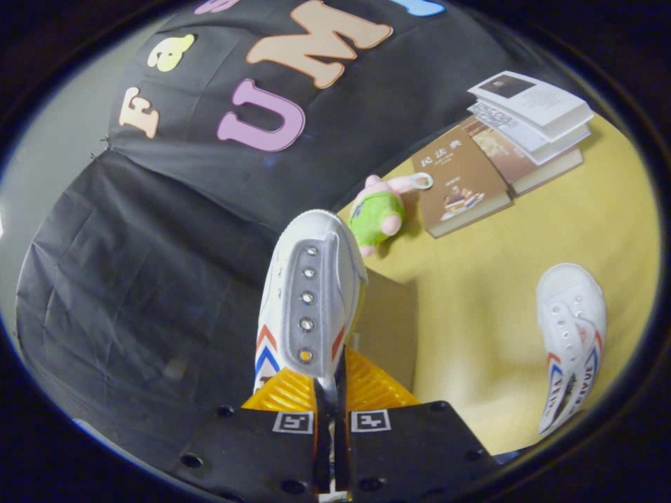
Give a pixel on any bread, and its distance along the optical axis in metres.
Not in frame.
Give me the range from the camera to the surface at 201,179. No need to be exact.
Approximately 0.88 meters.
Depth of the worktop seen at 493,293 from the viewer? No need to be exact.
Approximately 0.27 meters.
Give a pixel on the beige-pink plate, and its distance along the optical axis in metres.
Not in the image.
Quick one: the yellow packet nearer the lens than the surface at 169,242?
Not in this picture.
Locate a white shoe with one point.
312,293
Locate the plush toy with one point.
378,213
